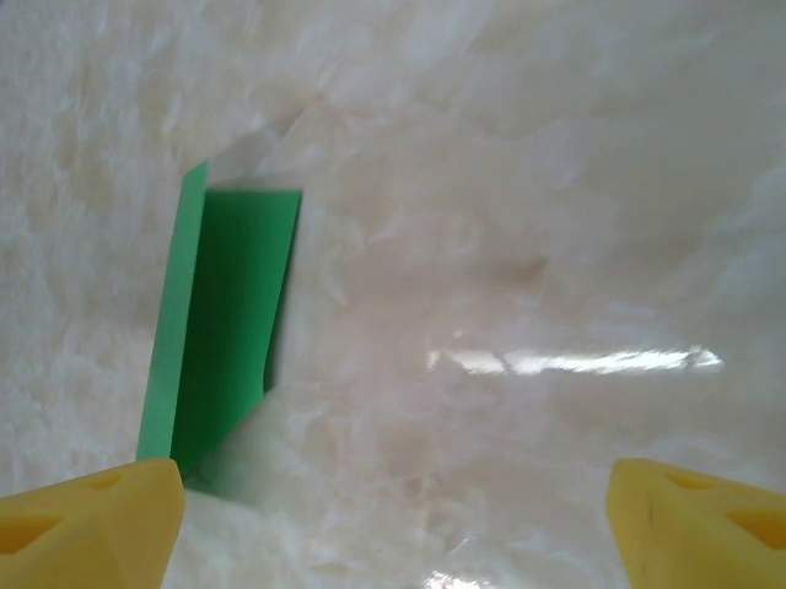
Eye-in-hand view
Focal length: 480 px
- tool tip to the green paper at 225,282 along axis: 162mm
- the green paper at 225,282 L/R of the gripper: left
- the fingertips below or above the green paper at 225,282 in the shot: below
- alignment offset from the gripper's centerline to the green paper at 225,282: 88mm to the left and 29mm down
